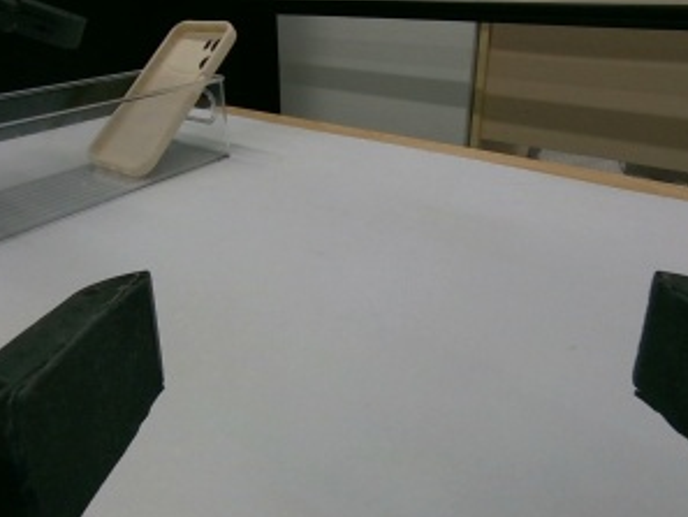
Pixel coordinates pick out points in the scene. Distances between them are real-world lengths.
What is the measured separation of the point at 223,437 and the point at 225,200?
23.5 centimetres

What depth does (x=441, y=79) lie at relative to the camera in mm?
1507

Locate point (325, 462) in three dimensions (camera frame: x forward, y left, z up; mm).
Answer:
(181, 7, -73)

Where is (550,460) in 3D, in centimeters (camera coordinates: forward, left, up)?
(17.8, -7.4, -7.2)

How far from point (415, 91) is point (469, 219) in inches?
52.09

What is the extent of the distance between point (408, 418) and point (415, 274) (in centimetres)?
10.8

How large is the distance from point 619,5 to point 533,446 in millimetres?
1032

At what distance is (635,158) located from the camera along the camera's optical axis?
1.333m

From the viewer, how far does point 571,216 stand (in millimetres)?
351

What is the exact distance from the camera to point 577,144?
139.8cm

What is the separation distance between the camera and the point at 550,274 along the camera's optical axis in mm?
285

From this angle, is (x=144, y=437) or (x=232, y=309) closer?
(x=144, y=437)

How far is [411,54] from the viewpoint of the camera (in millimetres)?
1534

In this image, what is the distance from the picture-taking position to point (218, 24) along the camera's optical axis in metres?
0.469

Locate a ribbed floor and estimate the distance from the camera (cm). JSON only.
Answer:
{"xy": [12, 212], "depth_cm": 35.6}

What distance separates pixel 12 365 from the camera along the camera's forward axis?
61 mm

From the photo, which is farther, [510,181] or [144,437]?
[510,181]

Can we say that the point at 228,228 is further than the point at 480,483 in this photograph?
Yes
